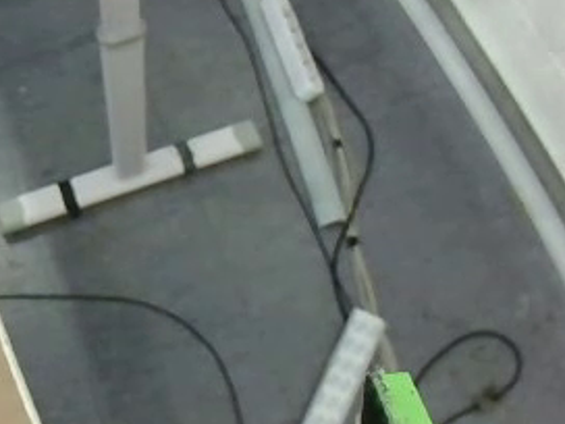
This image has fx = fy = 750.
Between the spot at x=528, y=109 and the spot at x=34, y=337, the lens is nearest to the spot at x=34, y=337.
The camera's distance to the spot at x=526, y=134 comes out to 1.47 m.
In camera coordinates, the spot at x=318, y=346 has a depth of 1.29 m.
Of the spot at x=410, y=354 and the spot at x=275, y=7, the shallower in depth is the spot at x=410, y=354.
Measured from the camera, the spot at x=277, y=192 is 1.40 m away.
